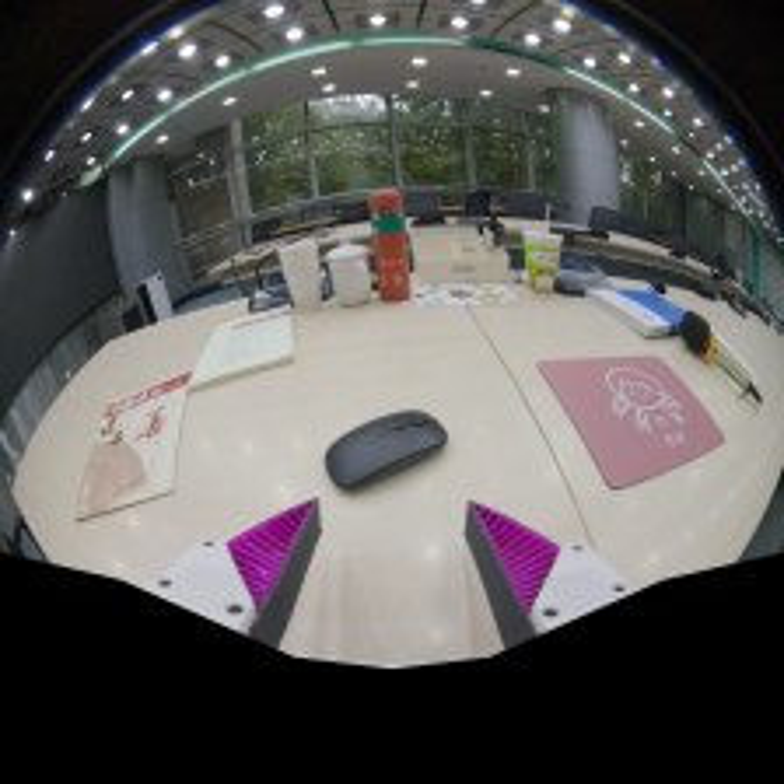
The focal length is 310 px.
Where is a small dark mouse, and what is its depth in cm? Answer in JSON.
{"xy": [379, 446], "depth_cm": 25.8}
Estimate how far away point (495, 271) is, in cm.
64.7
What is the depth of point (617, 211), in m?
2.382
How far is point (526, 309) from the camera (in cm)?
52.2
